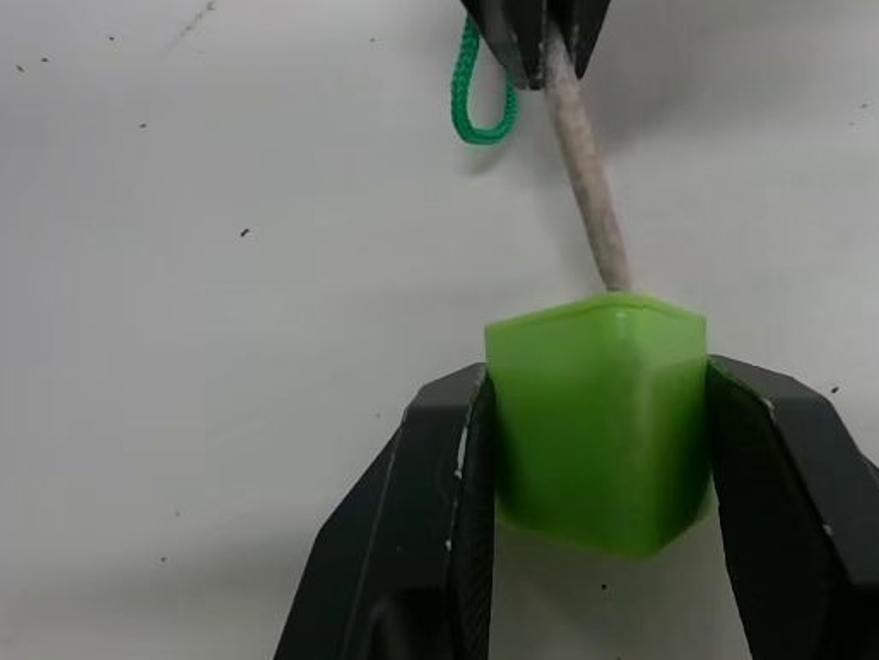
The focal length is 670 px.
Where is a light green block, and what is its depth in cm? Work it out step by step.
Pixel: (599, 416)
Edges: (596, 296), (599, 549)
Size in the image = √((599 − 596)² + (549 − 296)²) = 253 px
Real size ≈ 3.1 cm
Depth = focal length × real size ÷ size in the image = 670 × 3.1 ÷ 253 = 8.2 cm
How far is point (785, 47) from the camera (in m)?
0.12
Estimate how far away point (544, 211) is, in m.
0.11
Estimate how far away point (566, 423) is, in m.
0.08
